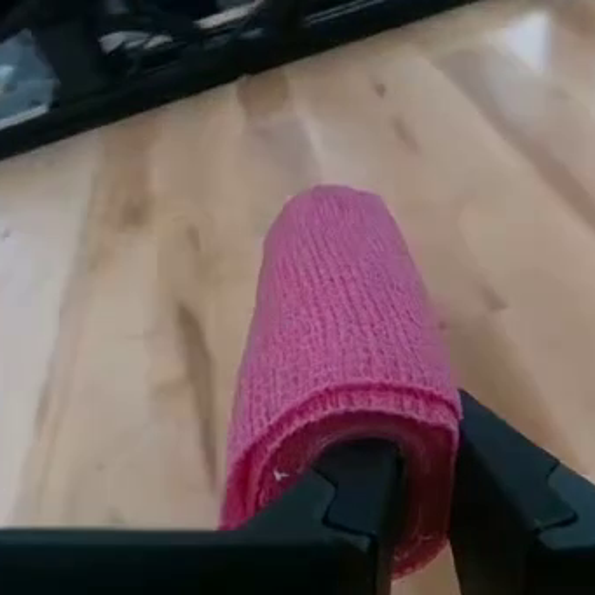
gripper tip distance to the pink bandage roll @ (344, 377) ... 0.029 metres
